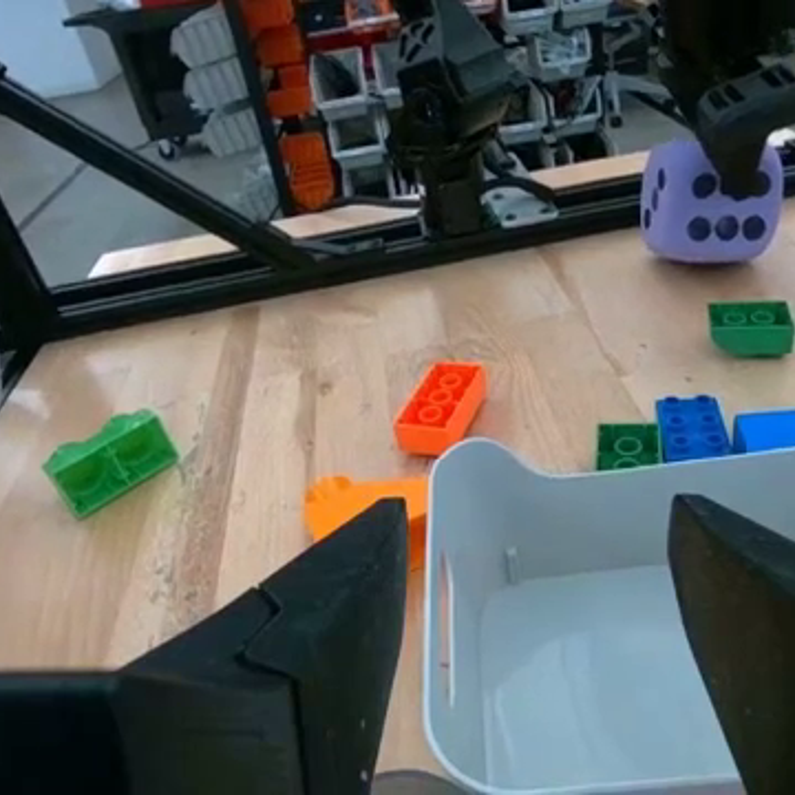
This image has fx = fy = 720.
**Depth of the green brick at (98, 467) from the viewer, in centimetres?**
The depth is 39.4cm.

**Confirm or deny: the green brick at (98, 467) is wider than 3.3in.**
no

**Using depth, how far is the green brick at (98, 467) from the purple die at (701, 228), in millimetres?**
The distance is about 403mm.

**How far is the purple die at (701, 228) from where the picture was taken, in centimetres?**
It's roughly 48.0cm from the lens.

